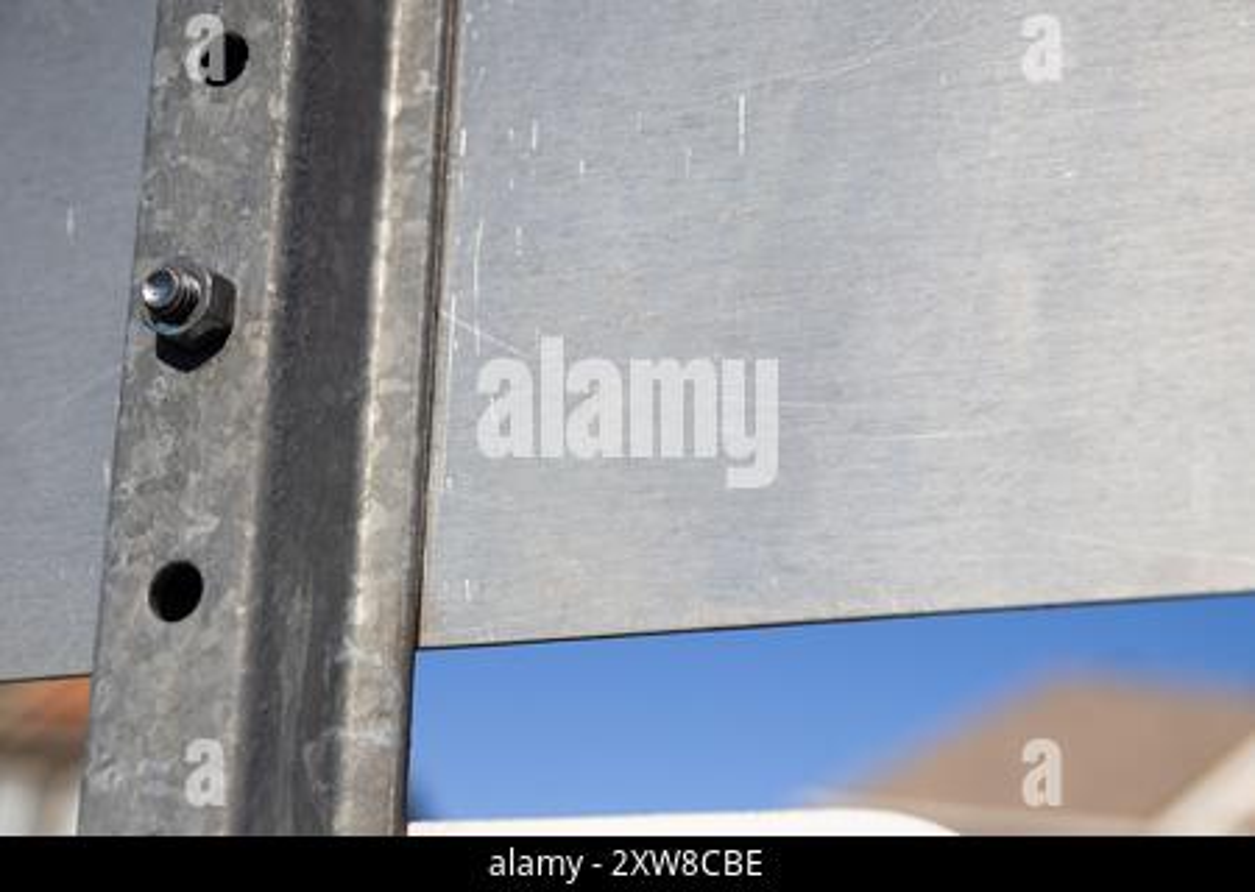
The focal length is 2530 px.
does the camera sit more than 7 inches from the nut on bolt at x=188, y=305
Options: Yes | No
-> Yes
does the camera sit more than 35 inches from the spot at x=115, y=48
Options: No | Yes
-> No
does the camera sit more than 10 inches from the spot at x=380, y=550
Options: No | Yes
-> Yes
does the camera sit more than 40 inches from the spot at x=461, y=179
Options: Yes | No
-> No
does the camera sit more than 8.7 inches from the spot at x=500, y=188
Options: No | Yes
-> Yes
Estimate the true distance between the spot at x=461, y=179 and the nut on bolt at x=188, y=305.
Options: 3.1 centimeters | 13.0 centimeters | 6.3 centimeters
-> 6.3 centimeters
